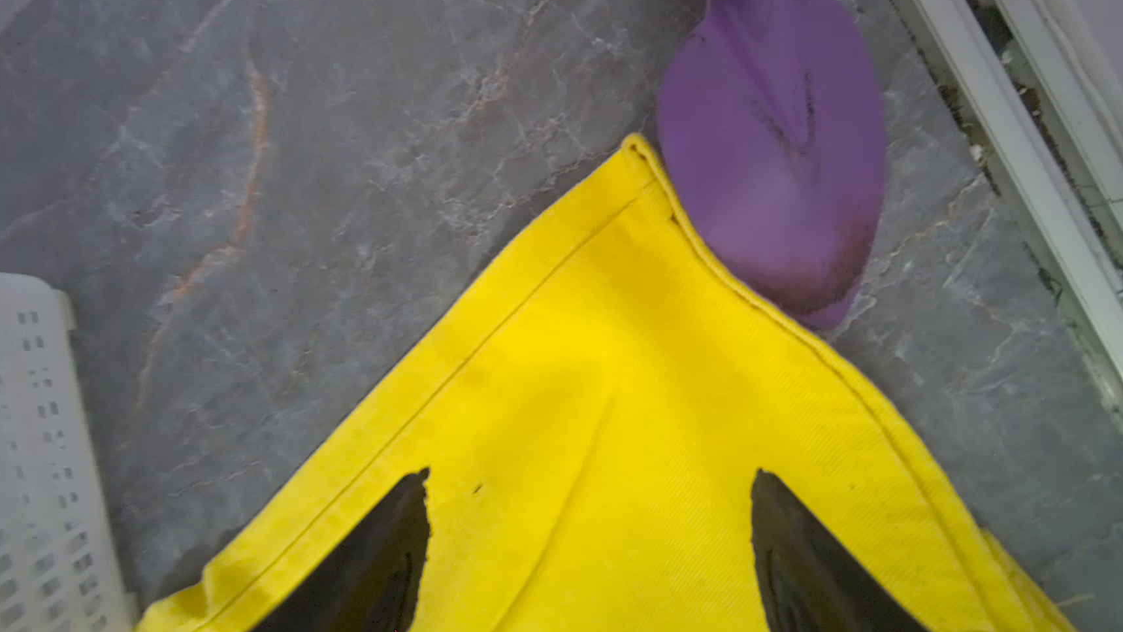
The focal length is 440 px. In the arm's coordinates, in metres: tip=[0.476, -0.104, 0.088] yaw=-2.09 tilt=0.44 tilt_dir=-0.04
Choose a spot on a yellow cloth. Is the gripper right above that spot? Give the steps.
Yellow cloth: pixel (604, 388)
Going straight down, the gripper lands at: (624, 385)
Offset right in the image ≈ -0.008 m
Offset up in the image ≈ -0.002 m
Image right, in the arm's axes = (cos(yaw), sin(yaw)) = (cos(-2.09), sin(-2.09)) = (-0.496, -0.868)
Image up, in the arm's axes = (-sin(yaw), cos(yaw)) = (0.868, -0.496)
Move = offset right × image right + offset up × image up = -0.008 × (-0.496, -0.868) + (-0.002) × (0.868, -0.496) = (0.002, 0.008) m
New position = tip + move = (0.476, -0.104) + (0.002, 0.008) = (0.478, -0.096) m
Distance to move = √(0.002² + 0.008²) = 0.008 m
Lined up (within 0.02 m)? 0.008 < 0.02, so yes
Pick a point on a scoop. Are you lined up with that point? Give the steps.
Scoop: pixel (770, 94)
Going straight down, the gripper lands at: (624, 385)
Offset right in the image ≈ 0.043 m
Offset up in the image ≈ 0.090 m
Image right, in the arm's axes = (cos(yaw), sin(yaw)) = (cos(-2.09), sin(-2.09)) = (-0.496, -0.868)
Image up, in the arm's axes = (-sin(yaw), cos(yaw)) = (0.868, -0.496)
Move = offset right × image right + offset up × image up = 0.043 × (-0.496, -0.868) + 0.090 × (0.868, -0.496) = (0.057, -0.082) m
New position = tip + move = (0.476, -0.104) + (0.057, -0.082) = (0.533, -0.186) m
Distance to move = √(0.057² + (-0.082)²) = 0.100 m
Lined up (within 0.02 m)? 0.100 ≥ 0.02, so no
